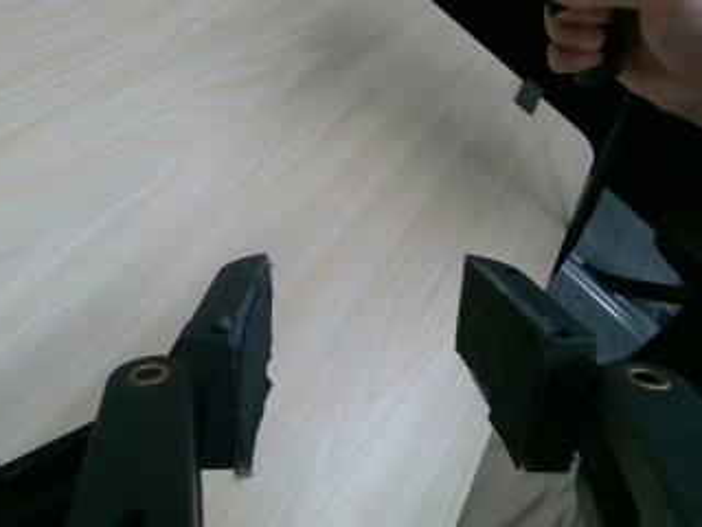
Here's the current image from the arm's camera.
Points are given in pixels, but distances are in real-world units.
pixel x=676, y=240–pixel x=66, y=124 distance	0.416 m.
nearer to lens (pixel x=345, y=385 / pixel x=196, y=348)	Pixel x=196, y=348.
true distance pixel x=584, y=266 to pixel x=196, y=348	1.452 m.
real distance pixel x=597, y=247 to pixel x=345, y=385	1.391 m.
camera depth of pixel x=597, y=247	1.426 m.
